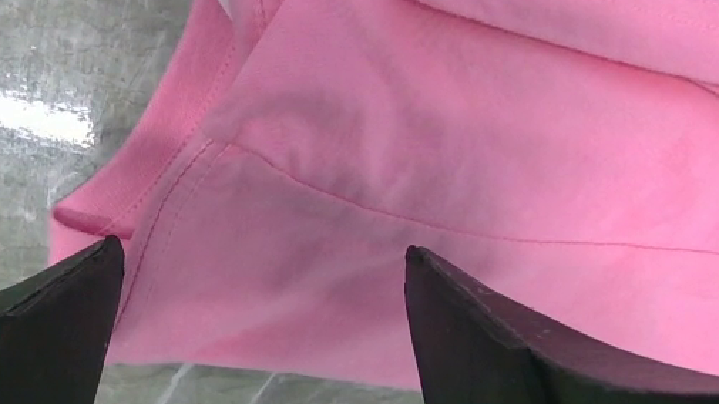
does the gripper's pointing line pass within 0.04 m of the pink shirt at pixel <474, 61>
True or false? -> False
How far in front of the end effector tip, along its axis, is the pink shirt at pixel <474, 61>? Roughly is fine. -> 0.05 m in the pointing direction.
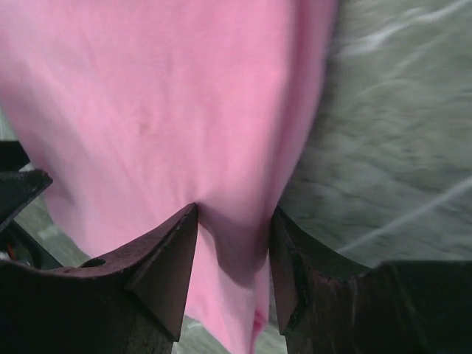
does the gripper's pointing line pass within 0.02 m of the pink t-shirt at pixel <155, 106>
True or false? -> False
How far in front of the end effector tip, along its axis, is the pink t-shirt? Roughly is fine. -> 0.03 m in the pointing direction.
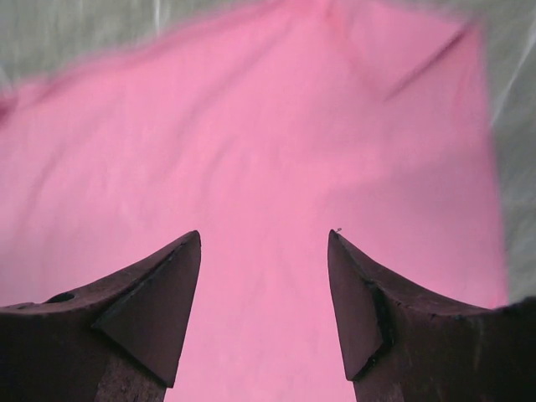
How far in front of the end effector tip, along its axis, is the pink t-shirt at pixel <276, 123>? Roughly is fine. -> 0.14 m in the pointing direction.
